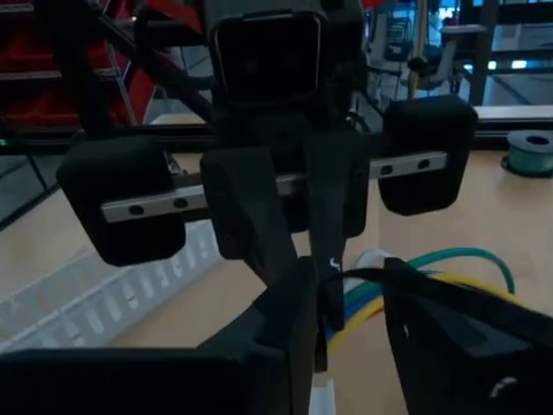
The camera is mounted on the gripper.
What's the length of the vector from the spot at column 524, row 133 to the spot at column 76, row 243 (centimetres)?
54

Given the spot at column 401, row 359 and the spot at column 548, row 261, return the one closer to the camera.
spot at column 401, row 359

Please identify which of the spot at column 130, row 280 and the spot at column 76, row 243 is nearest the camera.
spot at column 130, row 280

